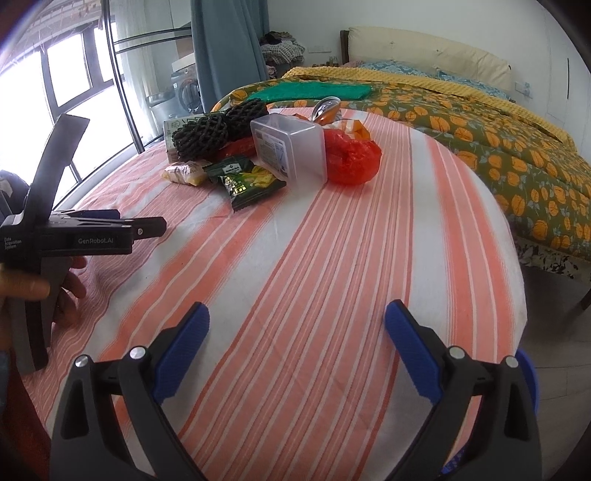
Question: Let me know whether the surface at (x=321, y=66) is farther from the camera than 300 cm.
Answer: no

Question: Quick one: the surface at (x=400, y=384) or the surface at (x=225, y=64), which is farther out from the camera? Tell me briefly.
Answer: Farther: the surface at (x=225, y=64)

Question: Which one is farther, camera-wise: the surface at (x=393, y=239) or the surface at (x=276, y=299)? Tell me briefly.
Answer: I'd go with the surface at (x=393, y=239).

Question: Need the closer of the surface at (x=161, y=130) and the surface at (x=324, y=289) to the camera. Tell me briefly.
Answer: Closer: the surface at (x=324, y=289)

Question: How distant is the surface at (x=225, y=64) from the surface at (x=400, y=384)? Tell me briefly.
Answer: Just about 201.4 cm.

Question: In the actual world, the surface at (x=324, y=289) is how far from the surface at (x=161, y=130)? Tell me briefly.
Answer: About 323.2 cm, straight-line.

